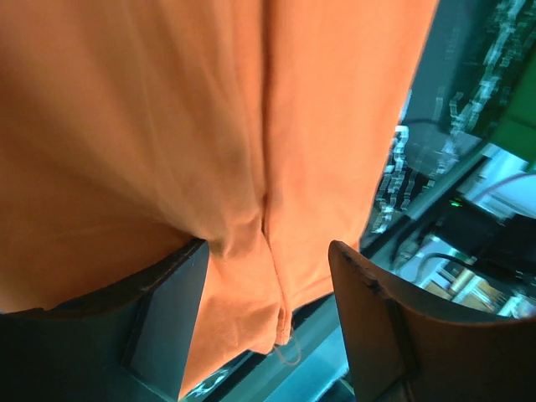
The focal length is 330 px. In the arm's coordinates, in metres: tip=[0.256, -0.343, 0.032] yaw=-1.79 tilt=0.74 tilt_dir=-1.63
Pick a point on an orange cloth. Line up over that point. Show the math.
Orange cloth: pixel (228, 123)
Where the gripper would land: (248, 231)
Gap right in the image ≈ -0.005 m
Gap up in the image ≈ 0.058 m
Image right, in the arm's axes = (cos(yaw), sin(yaw)) = (cos(-1.79), sin(-1.79)) = (-0.217, -0.976)
Image up, in the arm's axes = (-sin(yaw), cos(yaw)) = (0.976, -0.217)
Move = gap right × image right + gap up × image up = -0.005 × (-0.217, -0.976) + 0.058 × (0.976, -0.217) = (0.058, -0.008) m
Target = tip + move = (0.256, -0.343) + (0.058, -0.008) = (0.314, -0.351) m
Length of the move = √(0.058² + (-0.008)²) = 0.059 m
Lined up before the move (within 0.02 m)? 0.059 ≥ 0.02, so no
